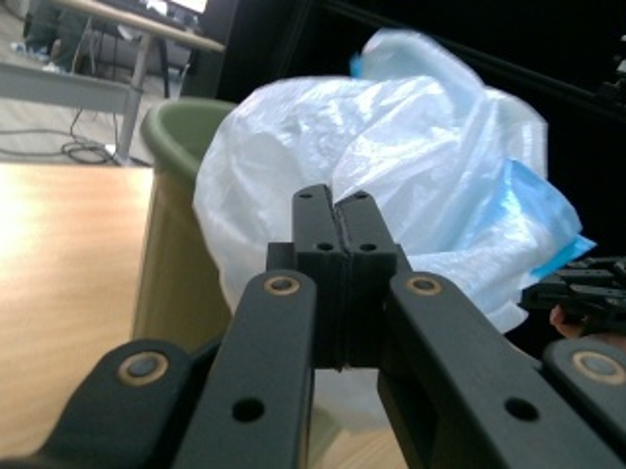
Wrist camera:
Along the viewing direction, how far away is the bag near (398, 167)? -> 15.1 cm
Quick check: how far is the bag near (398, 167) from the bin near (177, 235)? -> 10.4 cm
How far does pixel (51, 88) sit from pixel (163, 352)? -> 209.7 cm
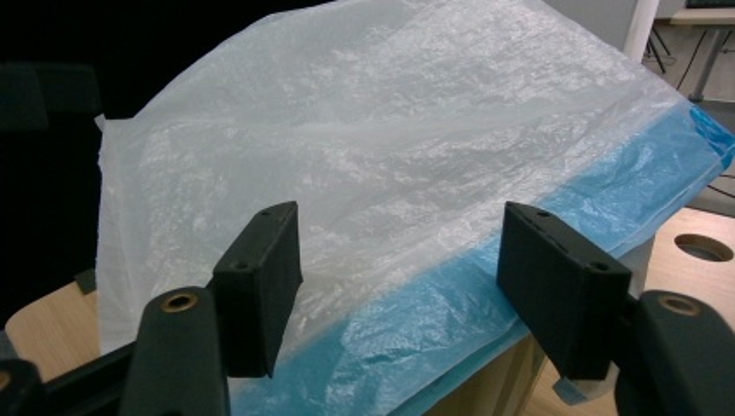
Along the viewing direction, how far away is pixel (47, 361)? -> 34.1 cm
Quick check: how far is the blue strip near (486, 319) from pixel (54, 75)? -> 21.4 cm
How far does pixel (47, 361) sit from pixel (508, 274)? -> 42.6 cm
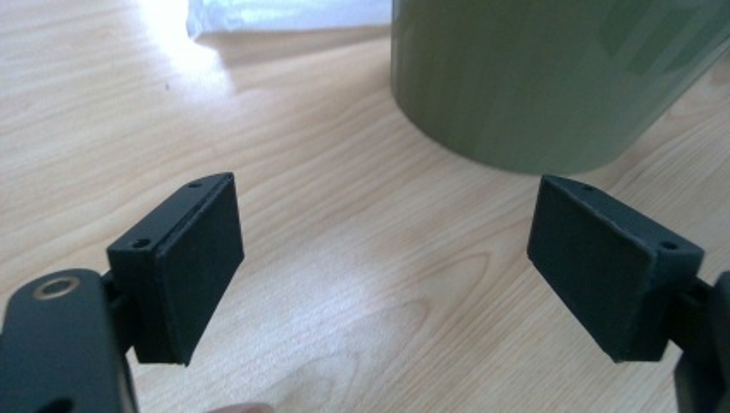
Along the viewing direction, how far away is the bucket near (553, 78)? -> 15.9 cm
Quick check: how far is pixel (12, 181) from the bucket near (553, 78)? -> 26.7 cm
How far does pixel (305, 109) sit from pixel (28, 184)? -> 15.1 cm
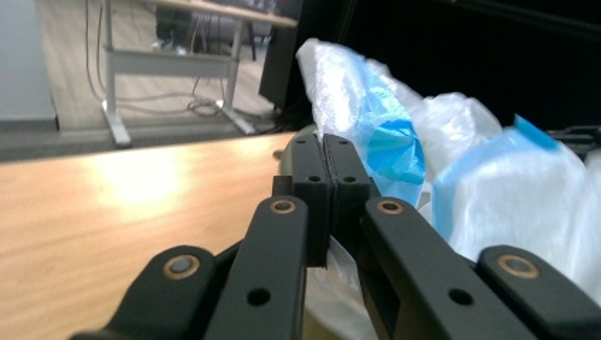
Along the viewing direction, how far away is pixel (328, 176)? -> 9.4 cm
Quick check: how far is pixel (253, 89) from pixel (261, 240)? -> 284.7 cm
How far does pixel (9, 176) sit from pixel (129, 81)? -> 216.8 cm
